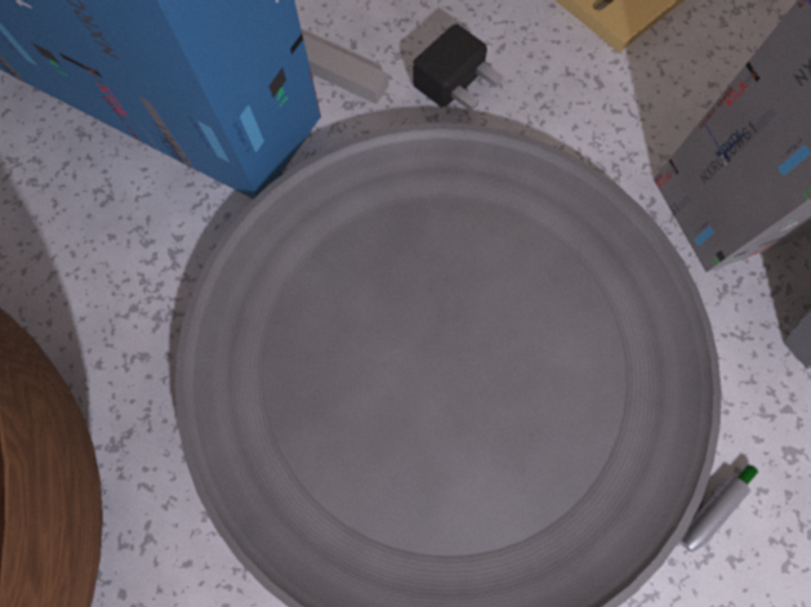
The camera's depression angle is 72°.
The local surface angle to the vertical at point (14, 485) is 2°.
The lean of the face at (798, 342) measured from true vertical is 0°.
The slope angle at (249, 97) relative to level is 90°.
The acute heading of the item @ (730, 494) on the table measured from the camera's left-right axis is 43°.
